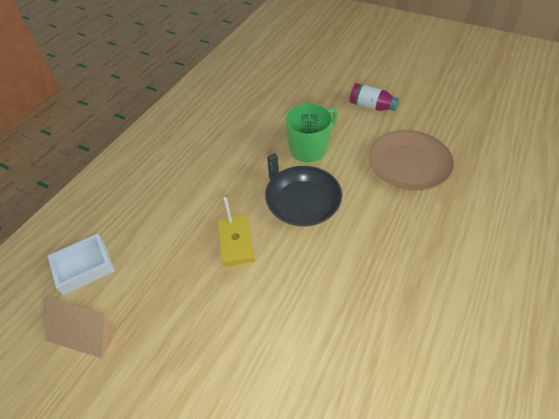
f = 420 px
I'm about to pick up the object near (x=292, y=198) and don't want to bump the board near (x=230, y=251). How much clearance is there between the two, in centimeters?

4 centimetres

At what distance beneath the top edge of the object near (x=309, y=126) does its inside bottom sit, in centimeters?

8 centimetres

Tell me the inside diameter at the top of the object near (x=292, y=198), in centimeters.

14 centimetres

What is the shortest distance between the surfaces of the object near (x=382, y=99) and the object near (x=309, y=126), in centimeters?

10 centimetres

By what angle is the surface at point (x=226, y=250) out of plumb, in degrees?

90 degrees

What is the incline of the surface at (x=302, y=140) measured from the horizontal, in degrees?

89 degrees

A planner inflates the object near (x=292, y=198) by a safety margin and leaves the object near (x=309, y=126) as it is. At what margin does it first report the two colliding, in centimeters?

3 centimetres

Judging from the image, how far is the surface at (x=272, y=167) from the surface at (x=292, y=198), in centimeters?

7 centimetres

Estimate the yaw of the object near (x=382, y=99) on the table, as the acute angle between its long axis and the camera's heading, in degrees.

60 degrees

